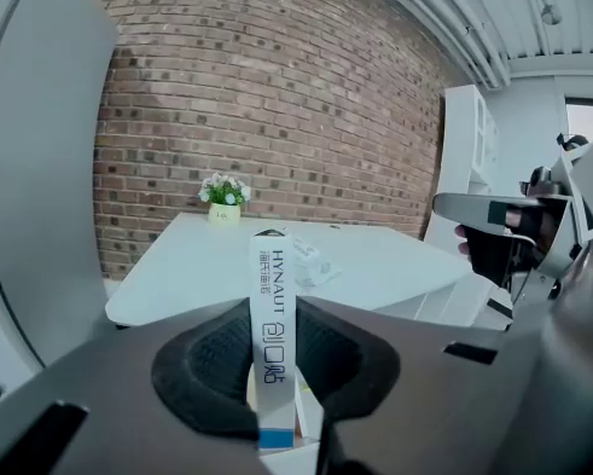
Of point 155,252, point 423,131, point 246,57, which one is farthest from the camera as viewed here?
point 423,131

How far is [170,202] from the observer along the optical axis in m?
0.631

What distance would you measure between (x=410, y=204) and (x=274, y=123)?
115.1 centimetres

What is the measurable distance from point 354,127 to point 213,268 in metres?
0.953

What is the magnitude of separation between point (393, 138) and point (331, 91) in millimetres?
517

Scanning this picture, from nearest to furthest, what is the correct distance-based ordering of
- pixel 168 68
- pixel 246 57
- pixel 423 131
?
pixel 168 68, pixel 246 57, pixel 423 131

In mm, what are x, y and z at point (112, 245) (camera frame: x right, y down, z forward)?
(-809, 68, 575)

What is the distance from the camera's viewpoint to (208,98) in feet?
1.755

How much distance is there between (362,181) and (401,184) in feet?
1.255

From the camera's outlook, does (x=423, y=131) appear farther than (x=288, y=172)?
Yes

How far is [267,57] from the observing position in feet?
1.816

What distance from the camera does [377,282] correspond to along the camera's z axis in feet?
1.500

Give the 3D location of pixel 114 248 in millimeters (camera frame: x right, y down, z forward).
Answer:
(-807, 79, 581)

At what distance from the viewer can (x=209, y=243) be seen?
1.525 ft

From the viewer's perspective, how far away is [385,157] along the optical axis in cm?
102.4

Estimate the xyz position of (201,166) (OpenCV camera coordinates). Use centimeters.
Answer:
(-38.1, -28.5, 63.1)

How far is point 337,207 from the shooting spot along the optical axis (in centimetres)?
99.1

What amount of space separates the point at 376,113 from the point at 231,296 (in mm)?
1153

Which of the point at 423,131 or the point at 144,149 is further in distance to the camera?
the point at 423,131

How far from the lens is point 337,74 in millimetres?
709

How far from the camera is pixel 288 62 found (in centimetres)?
59.6

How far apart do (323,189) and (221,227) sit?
1.806 ft
